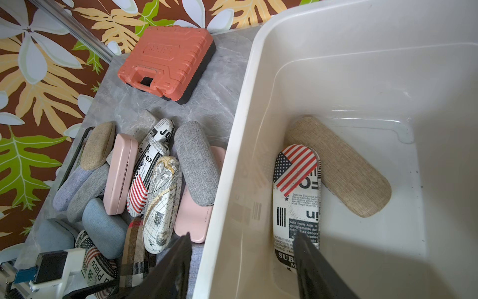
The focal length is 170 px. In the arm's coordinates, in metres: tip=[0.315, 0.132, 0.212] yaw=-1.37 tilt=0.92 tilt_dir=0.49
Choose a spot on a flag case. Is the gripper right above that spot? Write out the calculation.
Flag case: at (296, 201)
Going straight down, the gripper lands at: (279, 234)
Gap right in the image ≈ 0.029 m
Gap up in the image ≈ 0.039 m
Image right, in the arm's axes = (cos(yaw), sin(yaw)) = (cos(-1.37), sin(-1.37)) = (0.199, -0.980)
Image up, in the arm's axes = (-sin(yaw), cos(yaw)) = (0.980, 0.199)
Move = gap right × image right + gap up × image up = 0.029 × (0.199, -0.980) + 0.039 × (0.980, 0.199) = (0.044, -0.021) m
Goal = tip + move = (0.315, 0.132) + (0.044, -0.021) = (0.359, 0.111) m
Length of the move = √(0.044² + (-0.021)²) = 0.049 m
Lined up (within 0.02 m)? 0.049 ≥ 0.02, so no
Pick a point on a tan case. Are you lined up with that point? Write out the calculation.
Tan case: at (341, 166)
Going straight down, the gripper lands at: (279, 234)
Gap right in the image ≈ 0.093 m
Gap up in the image ≈ 0.082 m
Image right, in the arm's axes = (cos(yaw), sin(yaw)) = (cos(-1.37), sin(-1.37)) = (0.199, -0.980)
Image up, in the arm's axes = (-sin(yaw), cos(yaw)) = (0.980, 0.199)
Move = gap right × image right + gap up × image up = 0.093 × (0.199, -0.980) + 0.082 × (0.980, 0.199) = (0.099, -0.075) m
Goal = tip + move = (0.315, 0.132) + (0.099, -0.075) = (0.414, 0.057) m
Length of the move = √(0.099² + (-0.075)²) = 0.124 m
Lined up (within 0.02 m)? 0.124 ≥ 0.02, so no
